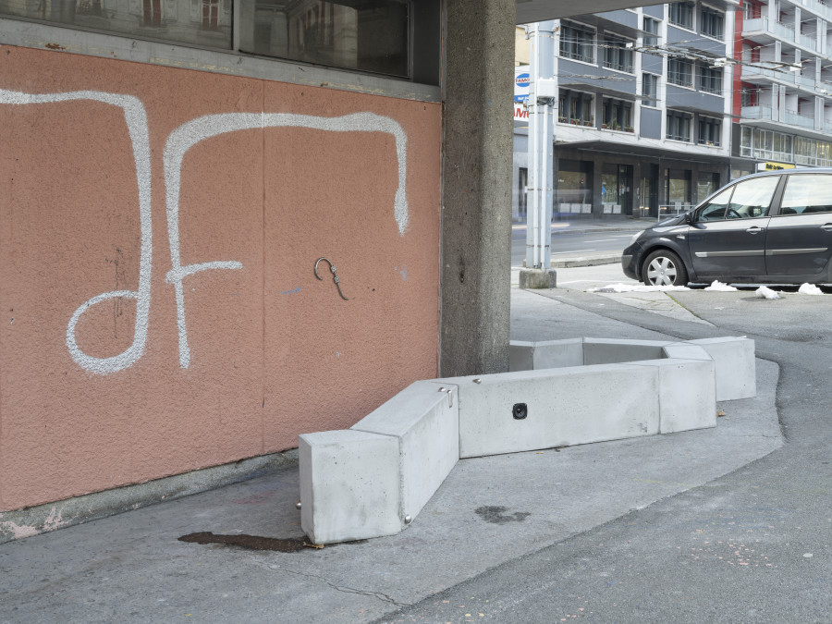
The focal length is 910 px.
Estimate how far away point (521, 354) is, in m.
7.230
